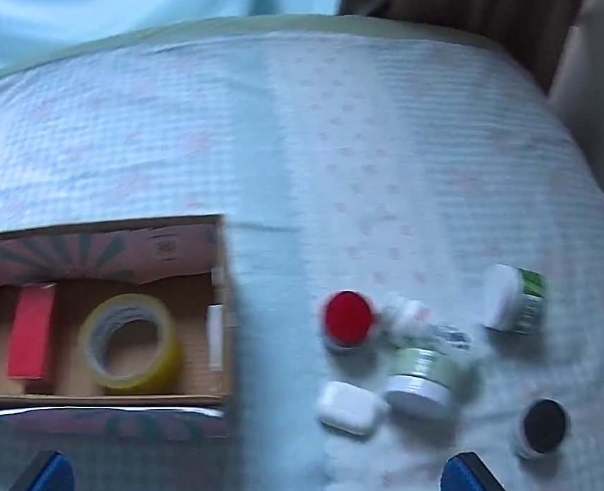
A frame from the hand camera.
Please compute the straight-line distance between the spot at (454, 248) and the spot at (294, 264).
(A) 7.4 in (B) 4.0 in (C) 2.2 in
(A) 7.4 in
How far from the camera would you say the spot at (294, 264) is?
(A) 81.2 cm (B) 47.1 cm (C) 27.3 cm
(B) 47.1 cm
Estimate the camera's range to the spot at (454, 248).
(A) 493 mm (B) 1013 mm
(A) 493 mm
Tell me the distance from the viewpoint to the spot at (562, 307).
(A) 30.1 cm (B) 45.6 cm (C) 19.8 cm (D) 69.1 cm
(B) 45.6 cm
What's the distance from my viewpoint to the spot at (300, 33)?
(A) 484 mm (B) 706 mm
(B) 706 mm
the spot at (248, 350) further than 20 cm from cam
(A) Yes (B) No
(A) Yes
